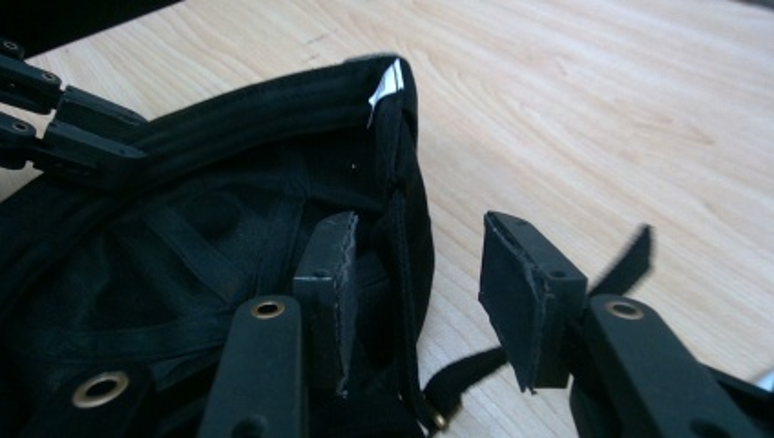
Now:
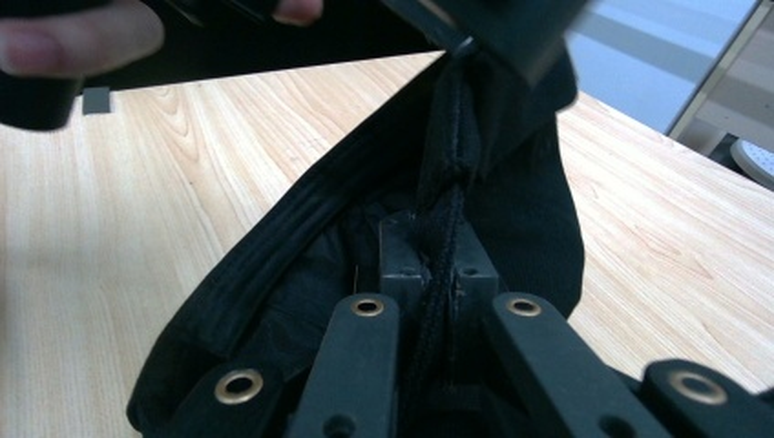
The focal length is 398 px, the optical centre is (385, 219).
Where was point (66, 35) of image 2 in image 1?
out of view
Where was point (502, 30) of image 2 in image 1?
moved
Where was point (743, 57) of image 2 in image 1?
out of view
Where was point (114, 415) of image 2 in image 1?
out of view
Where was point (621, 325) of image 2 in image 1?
[606, 230]
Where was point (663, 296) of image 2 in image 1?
[655, 180]
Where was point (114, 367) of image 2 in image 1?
out of view
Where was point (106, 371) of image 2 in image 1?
out of view
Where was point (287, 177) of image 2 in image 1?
hidden
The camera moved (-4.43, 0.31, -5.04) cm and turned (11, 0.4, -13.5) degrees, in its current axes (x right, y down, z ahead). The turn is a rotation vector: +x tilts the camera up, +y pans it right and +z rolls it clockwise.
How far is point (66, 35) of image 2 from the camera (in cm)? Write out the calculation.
Same point in image 1: out of view, so can't triangulate
Depth by eye ≈ 12.3 cm
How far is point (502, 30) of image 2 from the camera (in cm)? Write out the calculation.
Same point in image 1: it moved, so can't triangulate
Depth by eye ≈ 6.5 cm
